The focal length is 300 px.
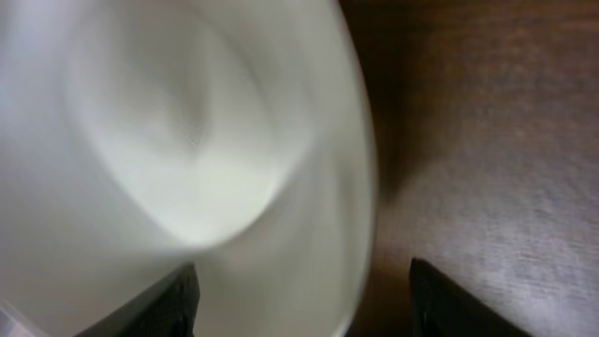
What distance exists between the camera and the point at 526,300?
110 millimetres

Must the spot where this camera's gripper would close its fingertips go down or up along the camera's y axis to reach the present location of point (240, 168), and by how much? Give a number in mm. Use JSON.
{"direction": "up", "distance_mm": 35}

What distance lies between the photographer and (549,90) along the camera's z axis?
0.088 m

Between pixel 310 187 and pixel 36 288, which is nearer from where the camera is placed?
pixel 310 187

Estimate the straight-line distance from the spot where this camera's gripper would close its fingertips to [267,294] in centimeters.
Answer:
4.6

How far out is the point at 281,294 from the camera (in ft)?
0.422

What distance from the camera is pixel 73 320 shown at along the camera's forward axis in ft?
0.494

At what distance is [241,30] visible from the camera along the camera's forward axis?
0.368 feet

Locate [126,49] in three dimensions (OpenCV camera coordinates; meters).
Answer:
(-0.077, -0.053, 0.136)

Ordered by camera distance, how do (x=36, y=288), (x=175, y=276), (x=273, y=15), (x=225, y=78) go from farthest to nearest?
(x=36, y=288)
(x=225, y=78)
(x=273, y=15)
(x=175, y=276)

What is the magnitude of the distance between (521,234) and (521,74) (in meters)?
0.054

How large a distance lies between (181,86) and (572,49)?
0.136 metres

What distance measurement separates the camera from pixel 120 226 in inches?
6.45

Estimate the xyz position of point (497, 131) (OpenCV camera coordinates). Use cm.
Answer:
(6.4, -1.1, 9.6)

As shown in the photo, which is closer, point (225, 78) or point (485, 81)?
point (485, 81)

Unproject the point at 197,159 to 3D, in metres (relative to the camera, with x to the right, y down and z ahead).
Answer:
(-0.047, -0.004, 0.142)

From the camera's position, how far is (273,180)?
13.1 cm

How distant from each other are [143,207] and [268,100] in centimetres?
9.6

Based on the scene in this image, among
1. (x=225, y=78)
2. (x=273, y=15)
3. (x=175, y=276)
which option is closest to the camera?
(x=175, y=276)

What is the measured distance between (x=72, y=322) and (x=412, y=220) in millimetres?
170

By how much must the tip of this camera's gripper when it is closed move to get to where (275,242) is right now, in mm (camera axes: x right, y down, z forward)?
(-9, -2, 39)

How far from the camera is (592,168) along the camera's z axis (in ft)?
0.297

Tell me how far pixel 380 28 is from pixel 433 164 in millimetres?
49

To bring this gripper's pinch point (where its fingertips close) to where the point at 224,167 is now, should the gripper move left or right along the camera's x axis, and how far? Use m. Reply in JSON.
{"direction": "left", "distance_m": 0.033}

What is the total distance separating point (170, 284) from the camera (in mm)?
77

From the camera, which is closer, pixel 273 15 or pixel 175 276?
pixel 175 276
